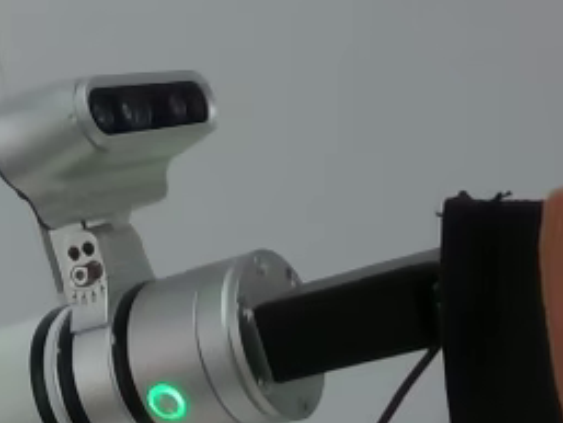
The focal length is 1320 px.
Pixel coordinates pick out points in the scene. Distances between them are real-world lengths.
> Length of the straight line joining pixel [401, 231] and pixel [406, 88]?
0.090 m.
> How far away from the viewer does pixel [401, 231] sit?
0.842 m.
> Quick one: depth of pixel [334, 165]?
0.830 m.
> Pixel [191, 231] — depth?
0.812 m.
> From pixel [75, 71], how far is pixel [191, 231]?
0.121 m.
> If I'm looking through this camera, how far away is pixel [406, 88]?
0.838 m.
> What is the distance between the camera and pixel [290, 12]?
0.820 m.
